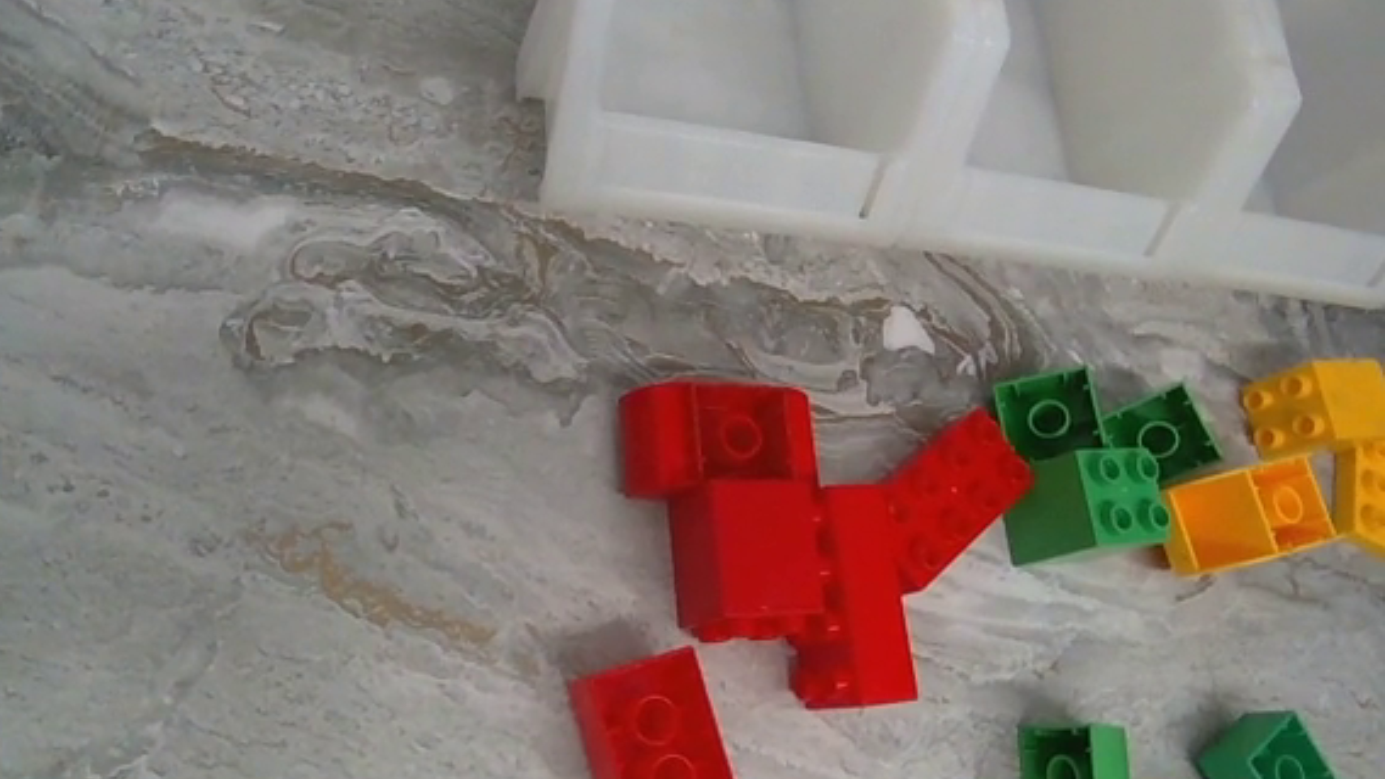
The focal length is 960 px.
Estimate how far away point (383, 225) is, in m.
0.286
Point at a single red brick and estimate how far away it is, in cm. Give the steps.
Location: (658, 751)
Endpoints: (591, 775), (719, 734)
Size in pixels = sqrt((719 - 591)^2 + (775 - 734)^2) = 134 px
Real size ≈ 3.6 cm
Depth = focal length * real size / size in pixels = 960 * 3.6 / 134 = 25.8 cm
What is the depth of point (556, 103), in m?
0.263
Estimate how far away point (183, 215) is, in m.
0.267
